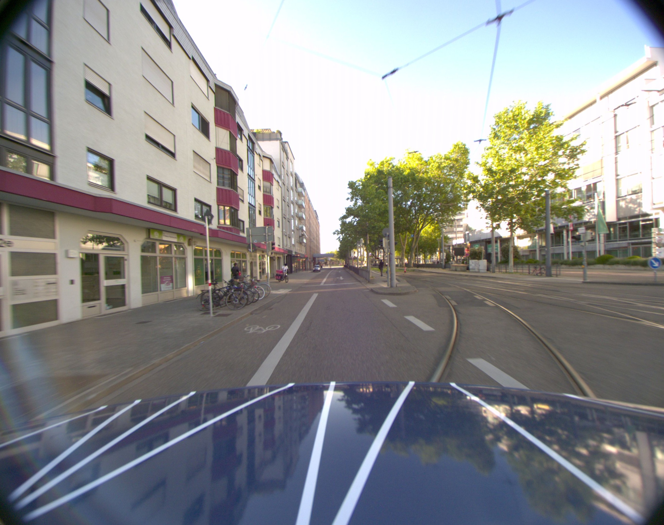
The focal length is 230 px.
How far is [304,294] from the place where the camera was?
1411cm

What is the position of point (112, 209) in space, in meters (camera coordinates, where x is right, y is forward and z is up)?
(-6.89, 7.28, 1.75)

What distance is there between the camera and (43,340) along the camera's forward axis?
5.82m

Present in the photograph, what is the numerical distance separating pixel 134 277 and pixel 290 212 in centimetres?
3459

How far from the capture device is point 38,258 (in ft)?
21.1

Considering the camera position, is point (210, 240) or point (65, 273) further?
point (210, 240)

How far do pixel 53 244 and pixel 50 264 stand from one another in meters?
0.57

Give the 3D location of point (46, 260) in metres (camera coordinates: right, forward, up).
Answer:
(-8.12, 6.61, 0.12)

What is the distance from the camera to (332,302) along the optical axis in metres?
10.7

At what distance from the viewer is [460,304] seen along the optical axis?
32.1ft

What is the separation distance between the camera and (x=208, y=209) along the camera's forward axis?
605 inches

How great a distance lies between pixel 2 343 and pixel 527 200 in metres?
27.3

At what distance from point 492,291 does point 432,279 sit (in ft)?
34.2

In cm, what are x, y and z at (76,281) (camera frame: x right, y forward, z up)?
(-807, 733, -50)

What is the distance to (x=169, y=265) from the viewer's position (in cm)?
1269

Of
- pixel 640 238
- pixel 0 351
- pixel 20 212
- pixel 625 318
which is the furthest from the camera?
pixel 640 238

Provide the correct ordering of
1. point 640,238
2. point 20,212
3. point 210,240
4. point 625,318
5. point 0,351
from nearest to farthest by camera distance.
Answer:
point 0,351, point 20,212, point 625,318, point 210,240, point 640,238

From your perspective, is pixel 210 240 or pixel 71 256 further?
pixel 210 240

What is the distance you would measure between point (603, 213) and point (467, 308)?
44.1 metres

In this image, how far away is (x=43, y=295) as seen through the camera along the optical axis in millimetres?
6512

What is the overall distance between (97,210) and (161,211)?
424cm

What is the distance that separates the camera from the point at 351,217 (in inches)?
789

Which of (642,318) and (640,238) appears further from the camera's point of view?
(640,238)
